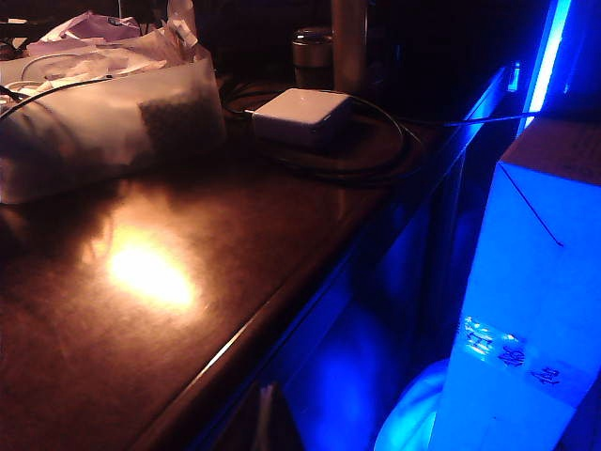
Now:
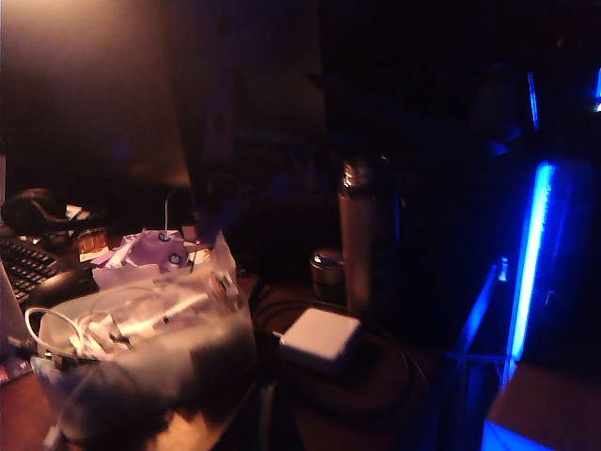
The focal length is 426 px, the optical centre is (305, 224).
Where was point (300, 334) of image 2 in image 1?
[277, 107]
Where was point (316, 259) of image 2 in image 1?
[299, 36]
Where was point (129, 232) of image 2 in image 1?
hidden
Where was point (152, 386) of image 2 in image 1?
[96, 146]
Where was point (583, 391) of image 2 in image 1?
out of view
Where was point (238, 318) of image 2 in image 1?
[198, 73]
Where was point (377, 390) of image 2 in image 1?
[365, 157]
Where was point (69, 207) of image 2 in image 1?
[11, 20]
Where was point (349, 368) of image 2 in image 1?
[334, 142]
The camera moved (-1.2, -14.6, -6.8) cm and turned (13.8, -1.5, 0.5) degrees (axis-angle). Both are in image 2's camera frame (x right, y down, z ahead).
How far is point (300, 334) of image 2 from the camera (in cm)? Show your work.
In image 1: (277, 107)
Lens distortion: small
Without the rotation = (277, 107) rotated by (-13.8, 1.5, -0.5) degrees = (288, 213)
Parallax in y = 213 − 334 = -121 px
Pixels from centre = 213 − 224 = -11 px
Depth = (focal length × move down − pixels from centre × move ahead) / parallax = (426 × (-14.6) − (-11) × (-6.8)) / (-121) = (-6219.6 − 74.8) / (-121) = -6294.4 / (-121) = 52.0 cm
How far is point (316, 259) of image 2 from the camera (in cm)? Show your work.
In image 1: (299, 36)
Lens distortion: small
Without the rotation = (299, 36) rotated by (-13.8, 1.5, -0.5) degrees = (309, 149)
Parallax in y = 149 − 259 = -110 px
Pixels from centre = 149 − 224 = -75 px
Depth = (focal length × move down − pixels from centre × move ahead) / parallax = (426 × (-14.6) − (-75) × (-6.8)) / (-110) = (-6219.6 − 510) / (-110) = -6729.6 / (-110) = 61.2 cm
